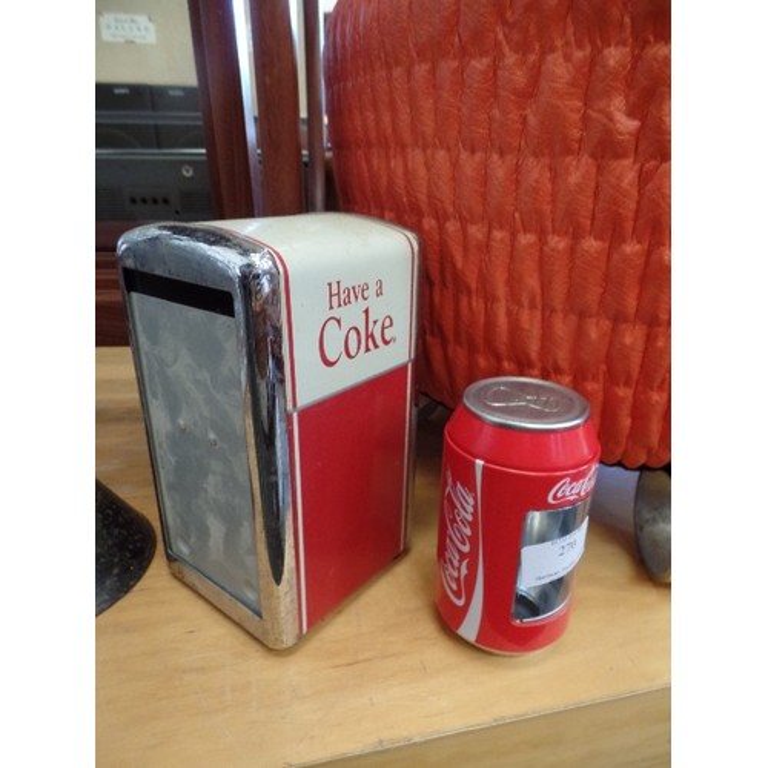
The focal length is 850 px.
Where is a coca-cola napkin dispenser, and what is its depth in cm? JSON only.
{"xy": [275, 404], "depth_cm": 35.8}
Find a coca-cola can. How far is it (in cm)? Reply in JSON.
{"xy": [513, 512], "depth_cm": 36.5}
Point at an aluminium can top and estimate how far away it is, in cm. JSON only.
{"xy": [526, 404], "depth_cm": 38.0}
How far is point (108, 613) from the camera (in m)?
0.417
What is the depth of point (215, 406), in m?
0.378
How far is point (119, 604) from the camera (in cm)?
42.4
